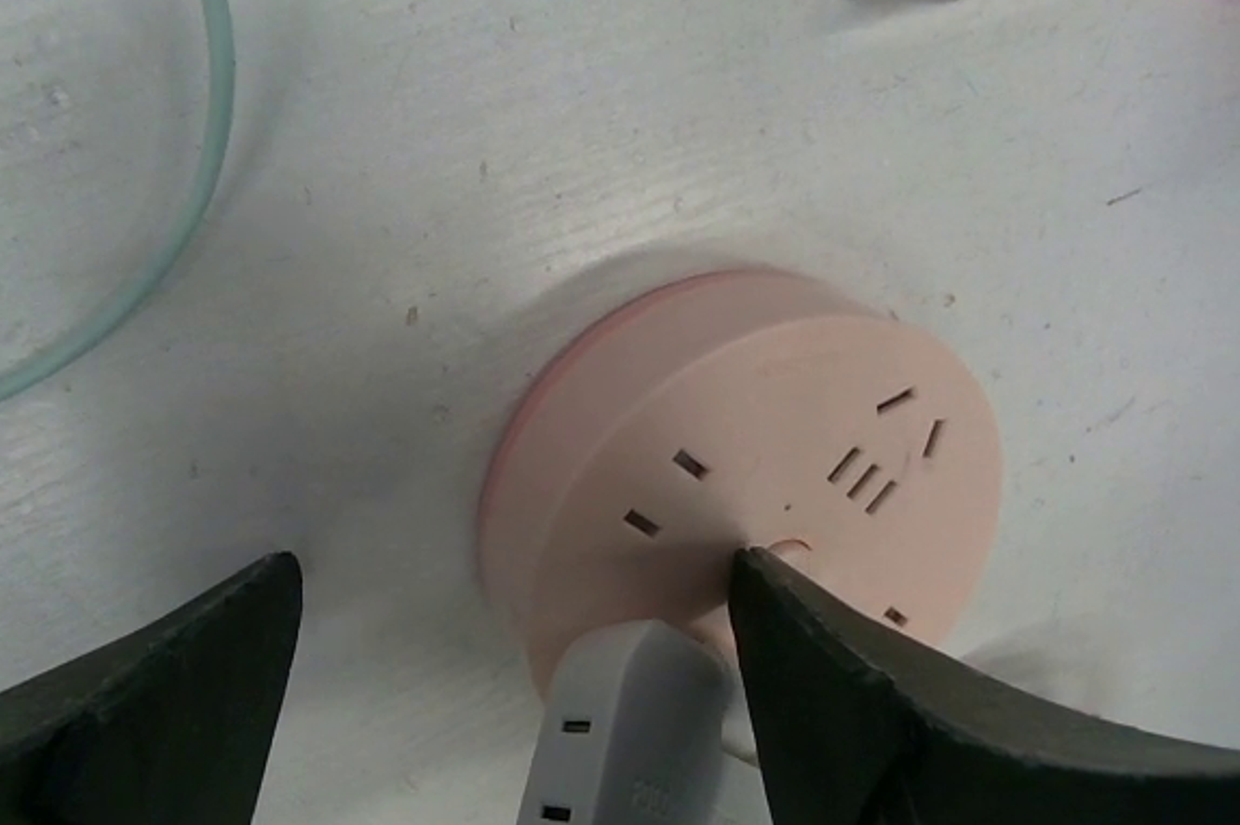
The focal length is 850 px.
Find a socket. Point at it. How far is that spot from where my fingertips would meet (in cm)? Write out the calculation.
Where the fingertips would meet: pixel (516, 558), depth ≈ 14.8 cm
Socket: pixel (737, 411), depth ≈ 13.4 cm
Ahead = object depth - fingertip depth = 13.4 - 14.8 = -1.4 cm
Right of the fingertips ≈ 3.6 cm
Down from the fingertips ≈ -2.6 cm
Straight-line distance = √(ahead² + right² + down²) = √((-1.4)² + 3.6² + (-2.6)²) = 4.7 cm
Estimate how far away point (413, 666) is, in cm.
17.1
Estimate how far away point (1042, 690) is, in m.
0.25
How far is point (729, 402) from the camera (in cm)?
13.3
